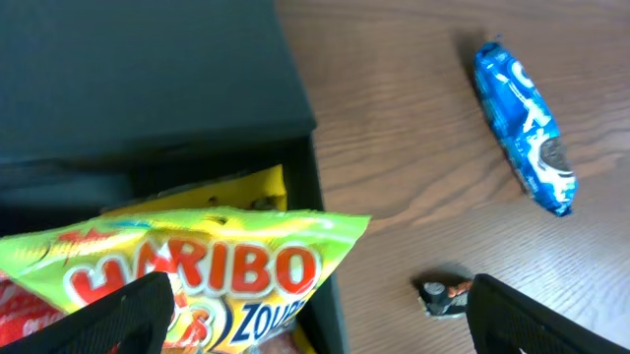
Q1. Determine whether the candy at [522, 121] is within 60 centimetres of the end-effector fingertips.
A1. Yes

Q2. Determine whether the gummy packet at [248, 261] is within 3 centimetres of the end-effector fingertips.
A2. No

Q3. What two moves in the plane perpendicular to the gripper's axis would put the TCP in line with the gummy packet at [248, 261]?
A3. 3.0 centimetres left and 2.4 centimetres down

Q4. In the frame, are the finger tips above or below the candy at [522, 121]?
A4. Below

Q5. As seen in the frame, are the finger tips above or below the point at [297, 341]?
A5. Above

